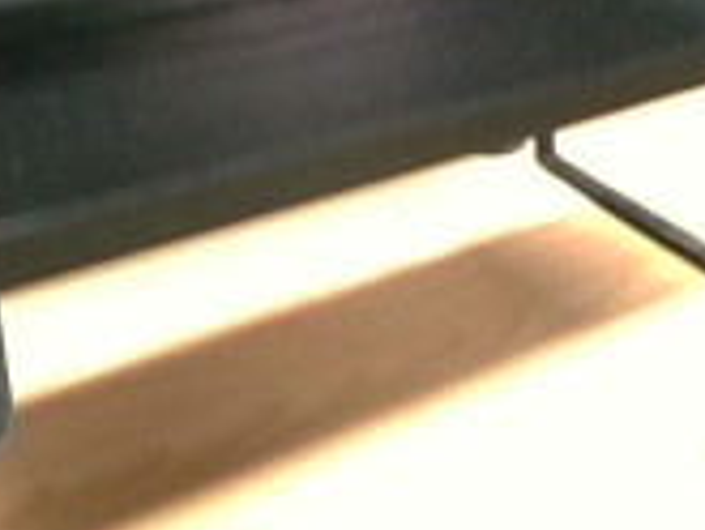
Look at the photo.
How far into the scene is the spot at column 472, row 365, counting from the camera?
38.0 cm.
Depth of the spot at column 108, row 412 from the viewer?
35.9 cm.
Quick one: depth of the spot at column 91, row 335?
39.6 cm.
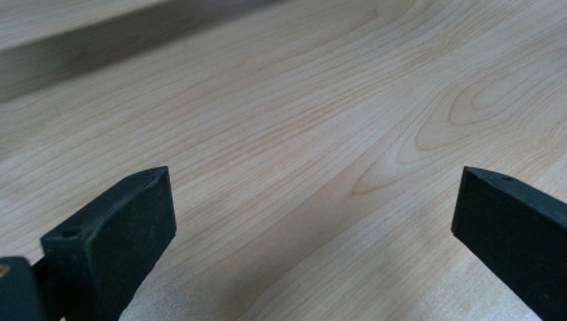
How far into the scene is the wooden table located at column 301, row 121, counting from the camera?
22.4 cm.
Depth of the spot at column 363, row 249 from the viewer?
15.8 cm.
Quick one: depth of the spot at column 96, row 107?
23.8 cm.
